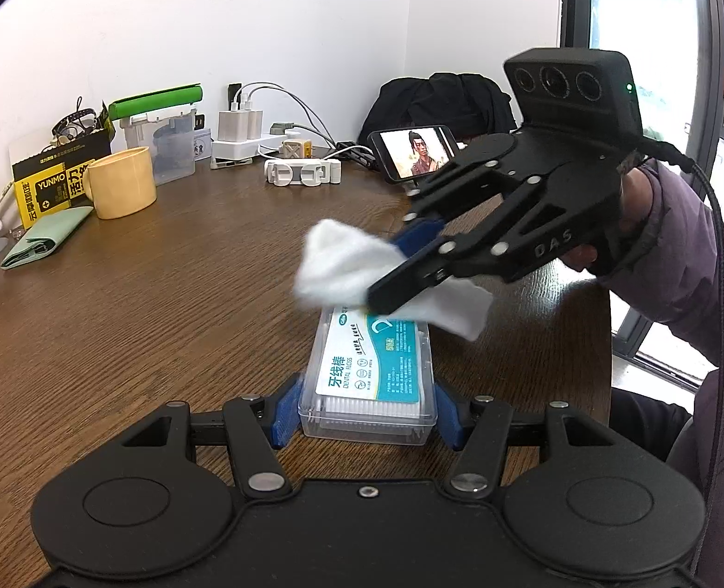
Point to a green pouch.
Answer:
(44, 239)

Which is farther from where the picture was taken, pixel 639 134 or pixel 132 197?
pixel 132 197

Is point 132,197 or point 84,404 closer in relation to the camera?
point 84,404

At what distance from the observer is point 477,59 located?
0.955 meters

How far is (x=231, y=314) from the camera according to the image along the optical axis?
0.215 meters

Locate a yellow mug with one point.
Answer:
(123, 183)

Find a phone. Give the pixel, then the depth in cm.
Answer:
[418, 151], 42.9 cm

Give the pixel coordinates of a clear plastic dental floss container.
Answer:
(369, 392)

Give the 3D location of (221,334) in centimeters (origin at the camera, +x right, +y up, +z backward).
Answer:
(-8.7, -2.5, -19.9)

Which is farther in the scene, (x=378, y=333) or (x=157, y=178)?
(x=157, y=178)

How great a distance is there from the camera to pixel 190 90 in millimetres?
436

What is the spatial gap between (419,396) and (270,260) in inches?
7.35

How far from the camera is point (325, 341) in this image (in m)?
0.155

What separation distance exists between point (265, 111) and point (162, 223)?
569mm

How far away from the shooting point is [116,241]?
30.2 cm

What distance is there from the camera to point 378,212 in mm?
374

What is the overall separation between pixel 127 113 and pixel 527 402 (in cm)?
58.3

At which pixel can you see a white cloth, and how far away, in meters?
(336, 267), 0.169 meters

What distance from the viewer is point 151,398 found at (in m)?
0.152

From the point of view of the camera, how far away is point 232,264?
268mm

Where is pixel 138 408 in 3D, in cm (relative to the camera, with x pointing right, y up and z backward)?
(-11.7, -5.9, -14.5)

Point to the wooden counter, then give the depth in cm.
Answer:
(174, 290), 23.5 cm

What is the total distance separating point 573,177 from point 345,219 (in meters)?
0.242
